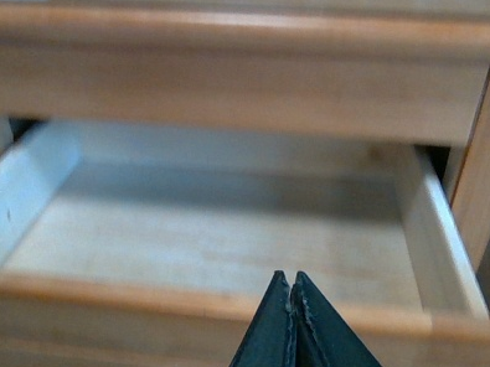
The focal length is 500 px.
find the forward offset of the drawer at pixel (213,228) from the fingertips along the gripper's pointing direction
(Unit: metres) 0.278
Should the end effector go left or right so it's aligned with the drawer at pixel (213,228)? left
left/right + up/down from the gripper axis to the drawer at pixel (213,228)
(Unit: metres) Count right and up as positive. -0.030, -0.193
